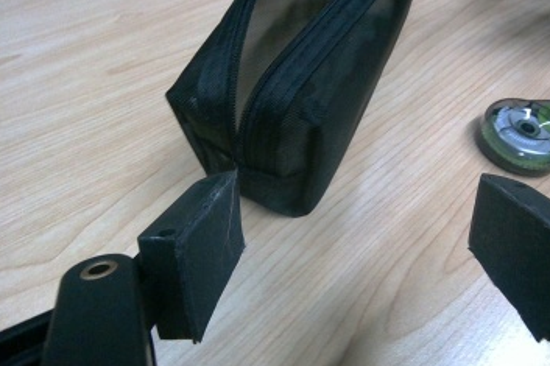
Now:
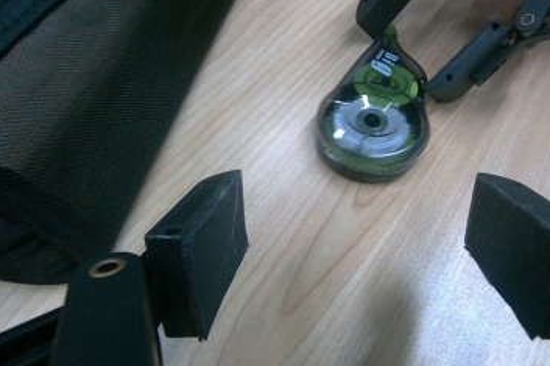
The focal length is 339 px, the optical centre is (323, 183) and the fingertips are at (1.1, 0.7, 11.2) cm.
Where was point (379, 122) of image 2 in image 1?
[533, 131]
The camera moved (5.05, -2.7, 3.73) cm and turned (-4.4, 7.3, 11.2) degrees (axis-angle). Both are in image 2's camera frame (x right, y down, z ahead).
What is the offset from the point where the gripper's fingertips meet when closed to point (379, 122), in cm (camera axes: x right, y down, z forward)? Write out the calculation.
Match in image 1: (533, 131)
Lens distortion: small
With the camera's turn undone = (533, 131) rotated by (4.4, -7.3, -11.2) degrees = (465, 74)
Shift in x = 465 - 379 = 86 px
Pixels from centre = 465 - 323 = 142 px
Depth = (focal length · move right - pixels from centre · move ahead) / shift = (339 · 5.05 - 142 · 3.73) / 86 = (1711.95 - 529.66) / 86 = 1182.29 / 86 = 13.7 cm
Right of the camera = (x - centre x) · depth / focal length = (379 - 323) · 13.7 / 339 = 2.3 cm
Down from the camera = (y - centre y) · depth / focal length = (122 - 183) · 13.7 / 339 = -2.5 cm
Offset = (right, down, depth) - fingertips = (2.3, -2.5, 13.7) - (1.1, 0.7, 11.2) = (1.2, -3.2, 2.5) cm
Between the fingers? no
